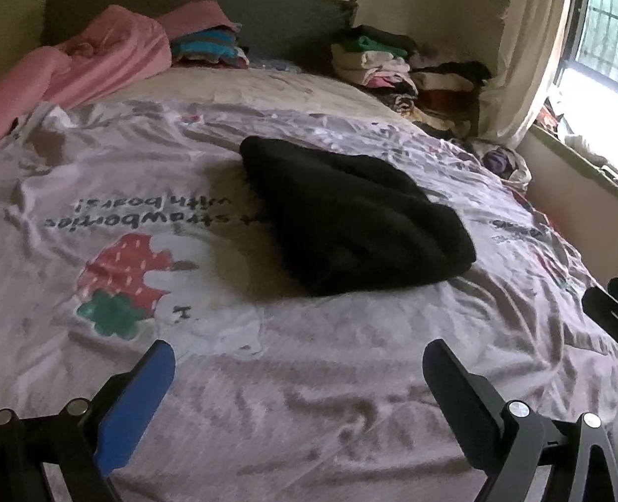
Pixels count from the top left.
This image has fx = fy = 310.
**Question:** What's the camera's distance to the black garment at column 357, row 217 (millimeters)? Roughly is fine. Just the number.
**Answer:** 248

**Question:** Is distance camera to the pale printed bedsheet at column 298, row 416 smaller than 300 mm? Answer yes or no.
**Answer:** Yes.

**Question:** I'm wondering how far the black garment at column 357, row 217 is from the spot at pixel column 76, row 342. (in millimeters) Roughly is fine. Just the number.
**Answer:** 234

**Question:** Is the spot at pixel column 108, row 134 nearer to the camera than the spot at pixel column 102, row 379, or the other way round?
**Answer:** spot at pixel column 102, row 379

